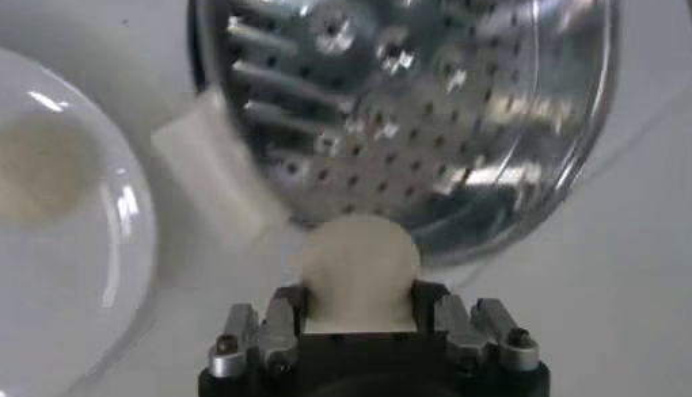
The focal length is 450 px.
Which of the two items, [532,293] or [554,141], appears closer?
[554,141]

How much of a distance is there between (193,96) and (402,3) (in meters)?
0.213

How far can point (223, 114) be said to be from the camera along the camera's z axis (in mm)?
248

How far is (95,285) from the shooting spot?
0.406 meters

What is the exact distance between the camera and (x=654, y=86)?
26.26 inches

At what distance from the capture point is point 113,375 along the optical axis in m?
0.429

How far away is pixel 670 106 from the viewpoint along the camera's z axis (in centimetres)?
68.6

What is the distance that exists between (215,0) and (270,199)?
0.435 feet

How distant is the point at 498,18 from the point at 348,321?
28.2 centimetres

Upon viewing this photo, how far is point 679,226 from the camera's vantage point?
72.2 cm

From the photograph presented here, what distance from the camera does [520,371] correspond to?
146 millimetres

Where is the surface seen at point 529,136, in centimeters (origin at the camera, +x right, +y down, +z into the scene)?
(15.6, -5.3, 37.6)

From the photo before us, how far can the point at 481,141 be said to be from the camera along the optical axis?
37.3 cm

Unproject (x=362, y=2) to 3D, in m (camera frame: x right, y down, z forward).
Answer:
(0.012, -0.143, 0.324)

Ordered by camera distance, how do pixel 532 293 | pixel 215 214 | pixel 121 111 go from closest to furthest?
pixel 215 214 < pixel 121 111 < pixel 532 293

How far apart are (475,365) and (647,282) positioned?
0.716 m

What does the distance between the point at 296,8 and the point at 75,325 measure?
0.339 m

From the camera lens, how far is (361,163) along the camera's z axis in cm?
33.9

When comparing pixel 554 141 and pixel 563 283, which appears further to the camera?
pixel 563 283

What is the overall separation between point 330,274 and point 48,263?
304 mm

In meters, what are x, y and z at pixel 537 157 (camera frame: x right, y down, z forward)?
(0.153, -0.032, 0.354)

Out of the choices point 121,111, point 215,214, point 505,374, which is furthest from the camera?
point 121,111
